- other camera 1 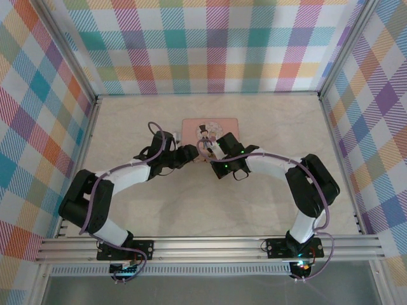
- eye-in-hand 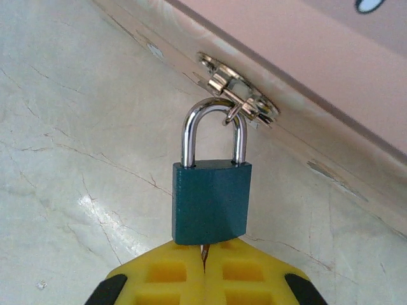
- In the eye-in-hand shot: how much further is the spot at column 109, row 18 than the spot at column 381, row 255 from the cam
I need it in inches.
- 1 inch
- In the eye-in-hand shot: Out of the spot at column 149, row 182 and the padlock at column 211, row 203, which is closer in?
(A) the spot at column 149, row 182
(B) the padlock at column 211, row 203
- B
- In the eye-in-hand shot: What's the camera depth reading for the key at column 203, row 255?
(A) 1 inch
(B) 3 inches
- B
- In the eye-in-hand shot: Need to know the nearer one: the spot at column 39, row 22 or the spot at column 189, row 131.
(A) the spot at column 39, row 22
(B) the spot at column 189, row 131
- B
